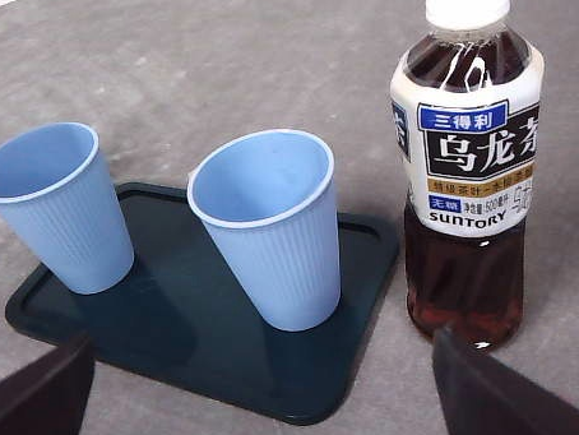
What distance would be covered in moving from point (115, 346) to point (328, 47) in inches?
15.66

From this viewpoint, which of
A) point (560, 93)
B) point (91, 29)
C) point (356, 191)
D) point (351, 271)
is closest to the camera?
point (351, 271)

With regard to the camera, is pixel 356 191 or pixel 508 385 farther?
pixel 356 191

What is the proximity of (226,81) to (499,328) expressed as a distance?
0.409 m

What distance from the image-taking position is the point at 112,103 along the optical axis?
2.092 ft

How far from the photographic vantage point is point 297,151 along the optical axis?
0.339 meters

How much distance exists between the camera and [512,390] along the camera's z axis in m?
0.095

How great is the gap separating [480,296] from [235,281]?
6.71 inches

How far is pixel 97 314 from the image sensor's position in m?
0.408

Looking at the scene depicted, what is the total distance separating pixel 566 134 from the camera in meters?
0.450

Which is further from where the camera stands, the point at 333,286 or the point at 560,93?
the point at 560,93

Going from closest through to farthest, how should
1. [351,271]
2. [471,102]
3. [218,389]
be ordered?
[471,102] < [218,389] < [351,271]

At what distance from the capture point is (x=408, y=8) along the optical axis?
655mm

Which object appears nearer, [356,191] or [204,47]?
[356,191]

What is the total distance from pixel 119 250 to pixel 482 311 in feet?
0.821

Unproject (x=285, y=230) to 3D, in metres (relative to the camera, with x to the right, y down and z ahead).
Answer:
(-0.002, 0.007, 0.293)

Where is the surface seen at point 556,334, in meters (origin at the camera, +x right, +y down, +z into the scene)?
(0.150, 0.066, 0.334)

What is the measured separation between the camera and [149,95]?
63.5 cm

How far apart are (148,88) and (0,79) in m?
0.247

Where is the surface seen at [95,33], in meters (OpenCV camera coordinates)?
(-0.271, -0.256, 0.789)

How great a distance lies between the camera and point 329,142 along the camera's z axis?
50.6 centimetres

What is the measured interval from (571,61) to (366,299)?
12.15 inches

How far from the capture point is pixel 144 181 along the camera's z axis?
0.519 m
